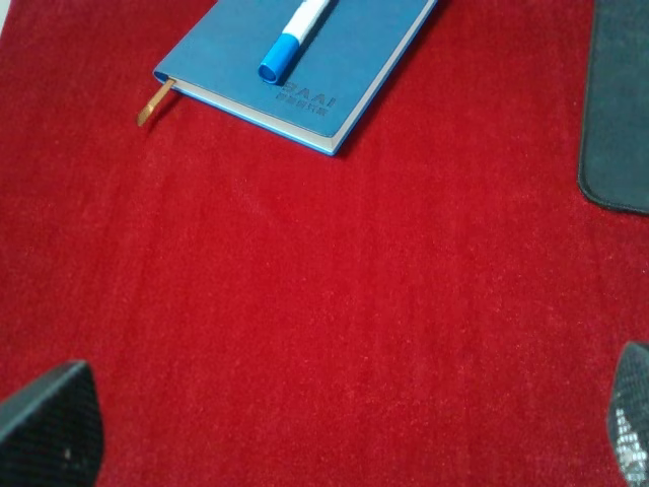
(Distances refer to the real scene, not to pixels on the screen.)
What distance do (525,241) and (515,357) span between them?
85 mm

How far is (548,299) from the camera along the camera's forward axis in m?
0.38

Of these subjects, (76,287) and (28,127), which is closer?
(76,287)

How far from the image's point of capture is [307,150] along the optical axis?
0.46m

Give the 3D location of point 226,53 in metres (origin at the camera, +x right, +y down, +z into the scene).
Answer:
(-0.076, -0.146, 0.488)

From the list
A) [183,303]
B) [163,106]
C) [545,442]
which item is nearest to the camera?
[545,442]

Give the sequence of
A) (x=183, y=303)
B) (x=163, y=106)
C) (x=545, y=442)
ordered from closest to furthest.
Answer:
(x=545, y=442) < (x=183, y=303) < (x=163, y=106)

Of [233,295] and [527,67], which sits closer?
[233,295]

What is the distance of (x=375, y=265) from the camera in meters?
0.41

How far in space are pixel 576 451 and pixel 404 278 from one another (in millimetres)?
138

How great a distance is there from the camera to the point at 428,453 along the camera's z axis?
0.33 m

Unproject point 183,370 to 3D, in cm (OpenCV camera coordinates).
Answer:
(-8.4, 7.9, 37.1)

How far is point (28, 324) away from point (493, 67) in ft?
1.27

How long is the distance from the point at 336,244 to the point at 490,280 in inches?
4.06

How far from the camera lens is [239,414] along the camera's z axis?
0.35 meters

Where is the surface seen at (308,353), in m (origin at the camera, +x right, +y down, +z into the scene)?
(-0.009, 0.069, 0.372)

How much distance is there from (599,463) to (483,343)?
86mm

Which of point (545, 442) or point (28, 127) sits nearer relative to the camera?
point (545, 442)

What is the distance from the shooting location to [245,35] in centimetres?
49.6

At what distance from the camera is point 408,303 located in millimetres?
388

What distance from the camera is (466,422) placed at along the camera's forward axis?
341 mm

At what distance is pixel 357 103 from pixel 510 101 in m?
0.12

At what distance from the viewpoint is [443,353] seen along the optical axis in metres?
0.37
